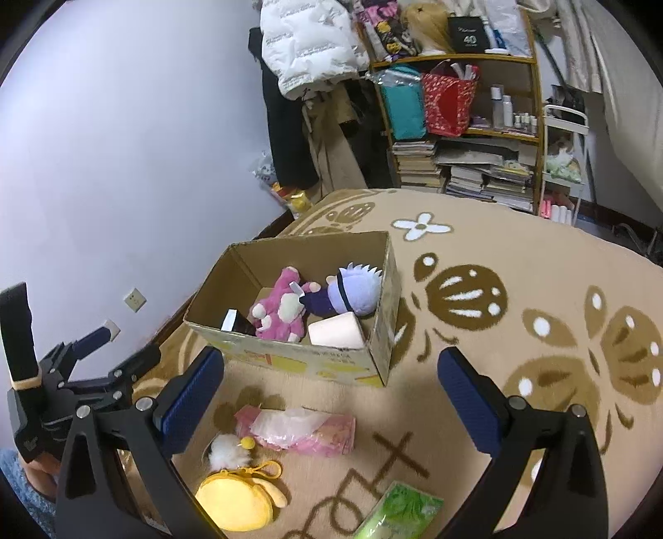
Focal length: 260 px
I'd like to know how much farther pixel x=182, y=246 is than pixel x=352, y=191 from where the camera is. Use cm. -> Approx. 38.3 cm
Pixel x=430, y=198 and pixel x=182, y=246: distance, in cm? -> Approx. 106.1 cm
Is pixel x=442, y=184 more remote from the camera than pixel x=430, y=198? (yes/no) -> Yes
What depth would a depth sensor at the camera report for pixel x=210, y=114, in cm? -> Approx. 92.6 cm
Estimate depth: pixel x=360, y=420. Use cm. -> Approx. 25.0 cm
